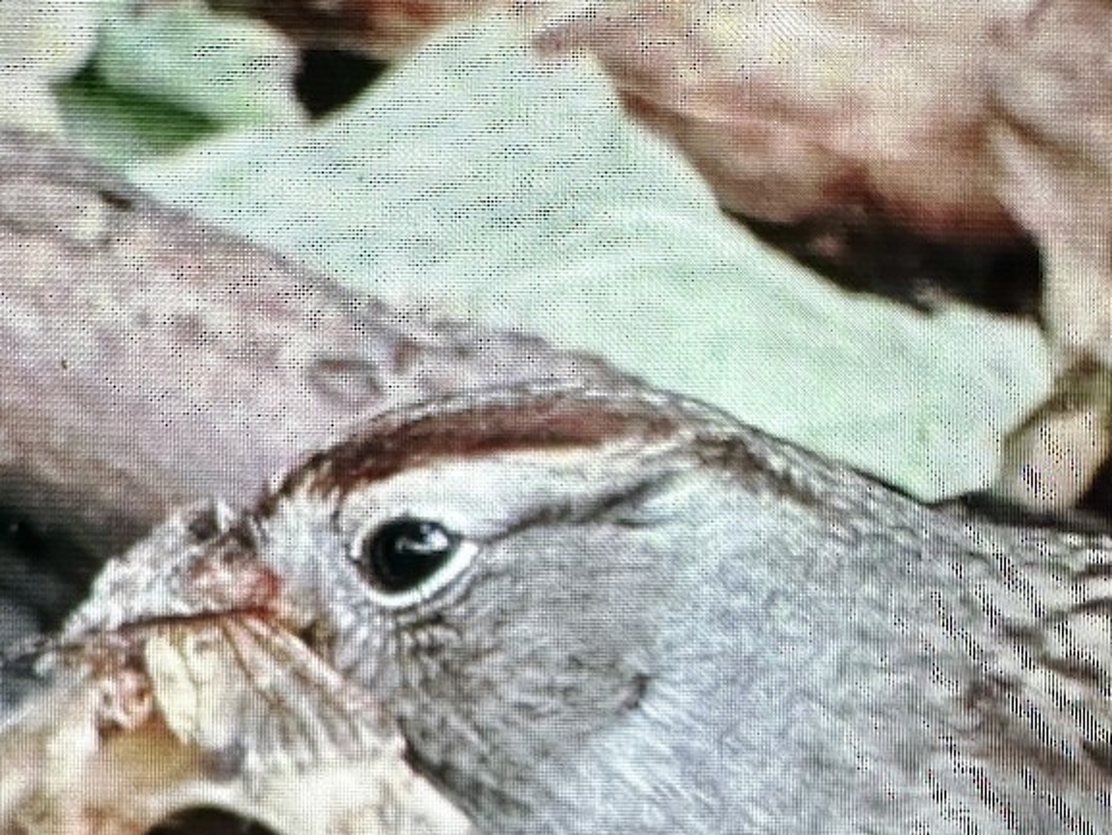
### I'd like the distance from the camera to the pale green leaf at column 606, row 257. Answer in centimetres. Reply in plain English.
The pale green leaf at column 606, row 257 lies at roughly 25.6 cm from the camera.

